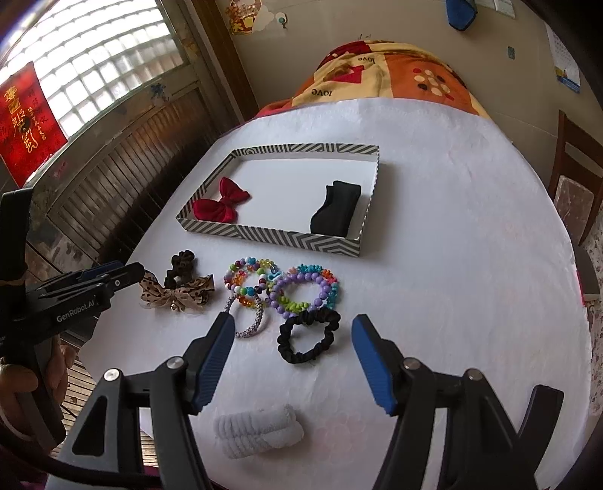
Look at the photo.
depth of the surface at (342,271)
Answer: 0.28 m, roughly.
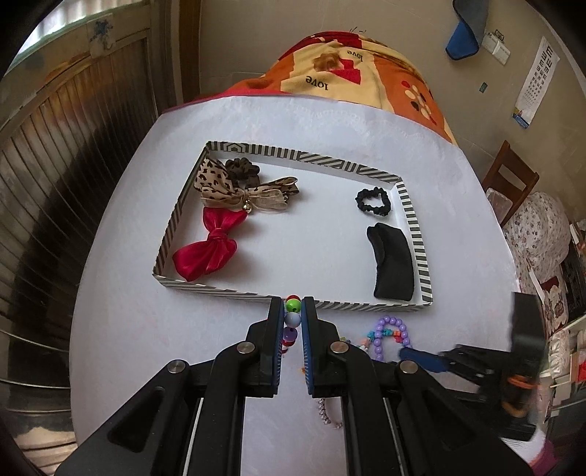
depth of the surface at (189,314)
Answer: 0.22 m, roughly.
